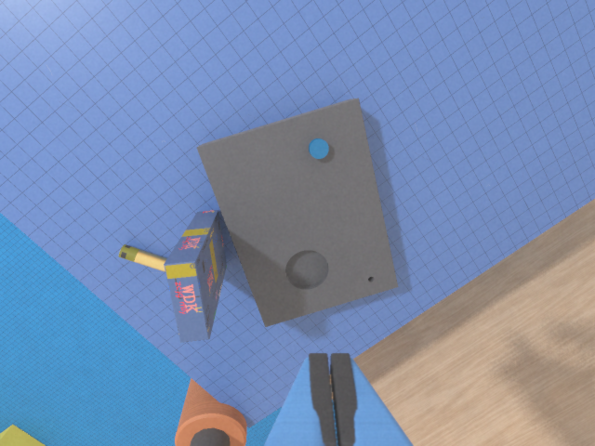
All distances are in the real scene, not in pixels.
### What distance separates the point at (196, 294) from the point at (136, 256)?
14.3 cm.

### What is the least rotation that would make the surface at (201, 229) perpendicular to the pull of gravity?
90°.

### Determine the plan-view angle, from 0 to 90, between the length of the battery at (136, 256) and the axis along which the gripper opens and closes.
24°.

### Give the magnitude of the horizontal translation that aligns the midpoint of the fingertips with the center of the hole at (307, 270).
8.3 cm.

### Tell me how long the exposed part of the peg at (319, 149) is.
0.8 cm.

